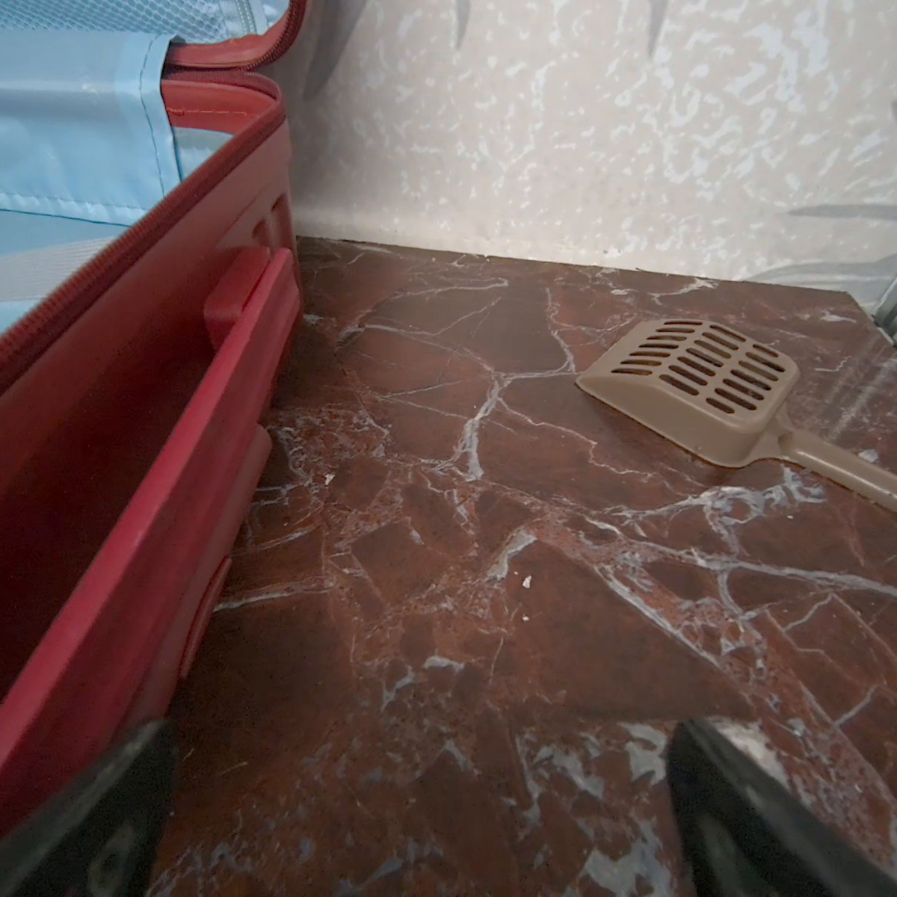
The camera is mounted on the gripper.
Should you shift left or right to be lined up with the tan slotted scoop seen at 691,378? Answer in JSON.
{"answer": "right"}
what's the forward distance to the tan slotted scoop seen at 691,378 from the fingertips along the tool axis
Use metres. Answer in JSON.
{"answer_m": 0.197}
